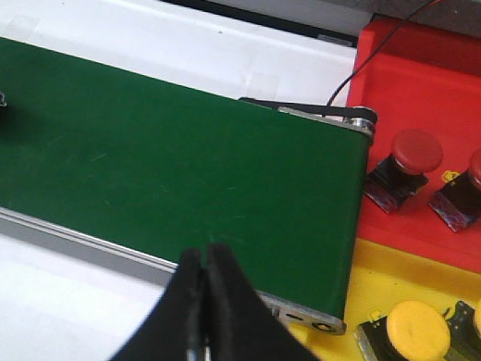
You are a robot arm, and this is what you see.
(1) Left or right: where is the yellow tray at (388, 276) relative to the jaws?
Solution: right
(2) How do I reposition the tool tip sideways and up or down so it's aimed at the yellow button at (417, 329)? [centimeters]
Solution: 12.8 to the right, 12.5 down
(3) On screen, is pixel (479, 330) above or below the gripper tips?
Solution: below
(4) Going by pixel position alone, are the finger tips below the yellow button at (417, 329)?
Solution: no
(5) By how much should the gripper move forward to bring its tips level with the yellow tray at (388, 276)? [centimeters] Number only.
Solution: 21.8
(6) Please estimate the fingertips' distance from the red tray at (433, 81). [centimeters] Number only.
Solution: 44.7
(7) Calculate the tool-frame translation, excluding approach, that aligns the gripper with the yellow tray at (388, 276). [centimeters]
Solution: 14.6 to the right, 14.8 down
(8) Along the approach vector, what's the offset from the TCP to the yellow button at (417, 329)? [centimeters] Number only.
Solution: 13.0
